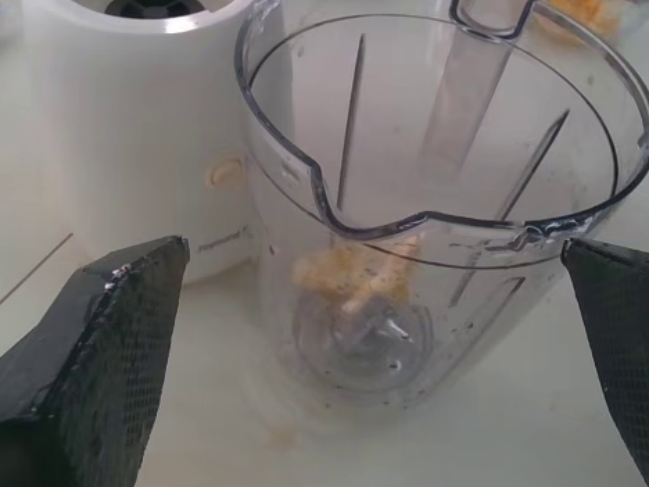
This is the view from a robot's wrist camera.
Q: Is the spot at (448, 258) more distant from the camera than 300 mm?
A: No
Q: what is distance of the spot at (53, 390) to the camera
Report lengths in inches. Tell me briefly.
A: Along the camera's viewing axis, the spot at (53, 390) is 2.2 in out.
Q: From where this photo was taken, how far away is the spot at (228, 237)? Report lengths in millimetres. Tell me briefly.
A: The spot at (228, 237) sits 292 mm from the camera.
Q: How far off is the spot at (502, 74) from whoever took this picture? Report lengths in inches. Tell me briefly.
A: Relative to the camera, the spot at (502, 74) sits at a depth of 8.6 in.
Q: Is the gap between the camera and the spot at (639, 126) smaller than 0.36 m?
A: Yes
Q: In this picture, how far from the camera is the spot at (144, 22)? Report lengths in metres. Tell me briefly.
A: The camera is separated from the spot at (144, 22) by 0.215 m.
